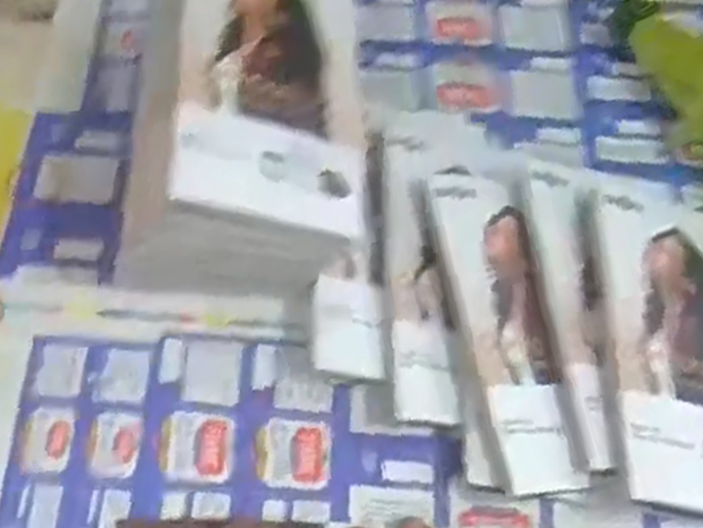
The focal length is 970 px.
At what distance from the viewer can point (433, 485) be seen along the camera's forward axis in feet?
1.630

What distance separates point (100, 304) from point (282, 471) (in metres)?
0.136

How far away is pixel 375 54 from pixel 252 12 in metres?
0.169

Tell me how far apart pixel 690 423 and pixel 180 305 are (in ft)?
0.875

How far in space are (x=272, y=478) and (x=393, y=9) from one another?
0.344m

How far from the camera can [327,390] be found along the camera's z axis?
510 millimetres

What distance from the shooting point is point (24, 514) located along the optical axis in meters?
0.461

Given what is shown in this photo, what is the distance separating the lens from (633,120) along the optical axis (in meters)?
0.618

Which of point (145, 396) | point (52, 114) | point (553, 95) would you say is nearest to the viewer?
point (145, 396)

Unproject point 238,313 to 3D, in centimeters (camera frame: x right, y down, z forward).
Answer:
(-6.2, 2.7, 52.7)

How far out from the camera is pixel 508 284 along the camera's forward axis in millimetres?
531

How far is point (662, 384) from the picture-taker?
509 mm

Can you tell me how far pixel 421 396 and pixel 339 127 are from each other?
14.5 centimetres

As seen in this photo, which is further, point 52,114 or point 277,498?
point 52,114

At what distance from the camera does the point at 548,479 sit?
48.7 cm

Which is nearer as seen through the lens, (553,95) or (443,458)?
(443,458)

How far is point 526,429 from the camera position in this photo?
49.1 cm

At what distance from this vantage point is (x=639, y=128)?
61.4 centimetres

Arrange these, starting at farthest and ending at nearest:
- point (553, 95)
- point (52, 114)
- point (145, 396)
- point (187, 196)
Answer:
point (553, 95), point (52, 114), point (145, 396), point (187, 196)

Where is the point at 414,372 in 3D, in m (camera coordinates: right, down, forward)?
(0.032, 0.055, 0.504)

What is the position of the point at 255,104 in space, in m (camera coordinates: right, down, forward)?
(-0.048, -0.080, 0.482)

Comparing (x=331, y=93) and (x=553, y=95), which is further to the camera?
(x=553, y=95)

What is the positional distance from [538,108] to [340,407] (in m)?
0.256
